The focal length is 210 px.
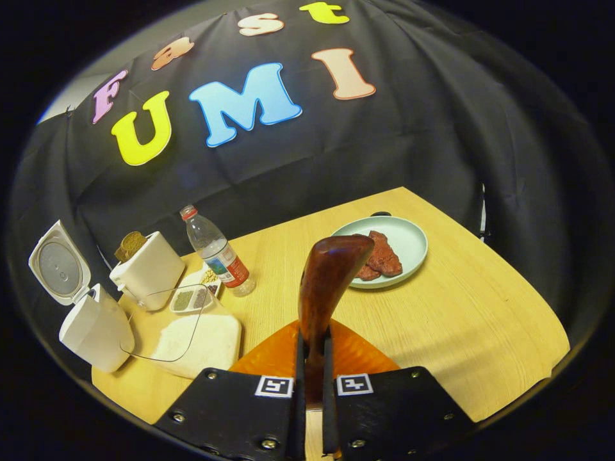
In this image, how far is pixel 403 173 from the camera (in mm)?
680

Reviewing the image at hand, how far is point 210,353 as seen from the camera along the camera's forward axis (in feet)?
0.787

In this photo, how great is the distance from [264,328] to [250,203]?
522 mm

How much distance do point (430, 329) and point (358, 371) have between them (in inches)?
7.52

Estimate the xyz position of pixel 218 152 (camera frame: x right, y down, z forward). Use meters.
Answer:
(-0.306, -0.305, 0.616)

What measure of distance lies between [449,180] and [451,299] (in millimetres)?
584

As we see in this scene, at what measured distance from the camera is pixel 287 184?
68.8 cm

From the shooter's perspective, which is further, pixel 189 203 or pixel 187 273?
pixel 189 203

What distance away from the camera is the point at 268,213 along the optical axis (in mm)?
734

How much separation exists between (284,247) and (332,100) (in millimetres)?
562

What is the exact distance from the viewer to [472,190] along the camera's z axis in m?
0.549

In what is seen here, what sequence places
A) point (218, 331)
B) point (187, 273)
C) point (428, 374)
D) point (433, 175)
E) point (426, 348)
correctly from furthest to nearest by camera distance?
1. point (433, 175)
2. point (187, 273)
3. point (218, 331)
4. point (426, 348)
5. point (428, 374)

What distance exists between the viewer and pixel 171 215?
0.700 metres

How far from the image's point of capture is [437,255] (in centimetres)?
30.2

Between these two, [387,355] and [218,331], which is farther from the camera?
[218,331]

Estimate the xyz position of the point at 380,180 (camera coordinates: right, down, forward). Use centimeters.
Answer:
(26.3, -20.8, 69.4)

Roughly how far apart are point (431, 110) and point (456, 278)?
26.90 inches

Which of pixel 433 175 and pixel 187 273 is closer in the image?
pixel 187 273

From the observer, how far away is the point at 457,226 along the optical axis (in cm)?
33.7

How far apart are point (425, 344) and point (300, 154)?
660 mm

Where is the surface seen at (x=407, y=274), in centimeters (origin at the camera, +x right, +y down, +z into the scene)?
(14.7, 7.4, 27.2)

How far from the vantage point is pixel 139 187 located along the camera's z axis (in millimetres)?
623

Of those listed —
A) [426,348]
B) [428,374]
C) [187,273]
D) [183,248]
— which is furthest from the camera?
[183,248]
